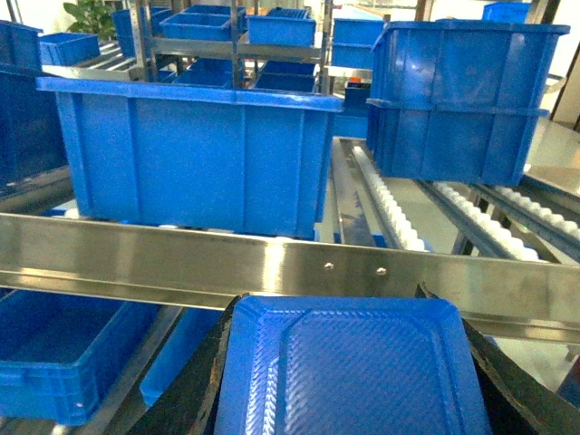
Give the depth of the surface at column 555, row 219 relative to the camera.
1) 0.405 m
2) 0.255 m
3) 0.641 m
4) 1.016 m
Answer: 3
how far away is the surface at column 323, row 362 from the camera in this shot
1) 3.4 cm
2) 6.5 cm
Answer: 2
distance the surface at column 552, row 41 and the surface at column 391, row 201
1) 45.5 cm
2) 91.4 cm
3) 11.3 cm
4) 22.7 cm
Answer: 1
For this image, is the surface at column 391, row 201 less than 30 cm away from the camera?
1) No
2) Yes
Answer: 1
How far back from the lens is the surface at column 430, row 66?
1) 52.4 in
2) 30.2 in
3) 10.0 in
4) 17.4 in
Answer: 2
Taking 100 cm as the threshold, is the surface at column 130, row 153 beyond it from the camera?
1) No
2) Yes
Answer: 1
